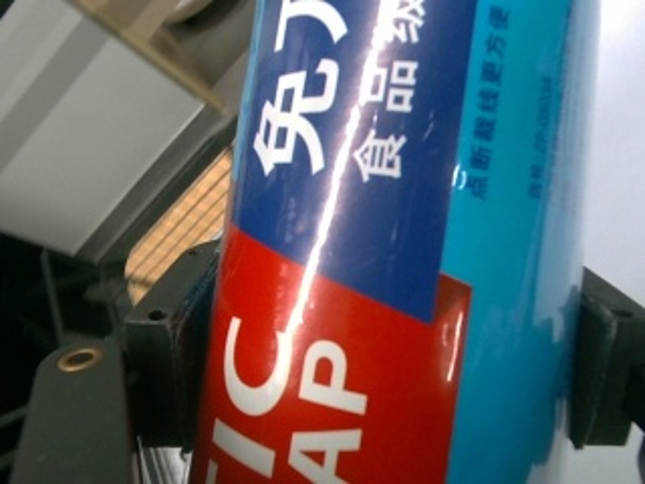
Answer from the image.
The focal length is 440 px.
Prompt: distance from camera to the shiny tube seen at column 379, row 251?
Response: 6 cm.

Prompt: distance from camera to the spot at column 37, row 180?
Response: 112 cm.

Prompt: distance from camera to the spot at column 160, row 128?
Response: 122 cm.

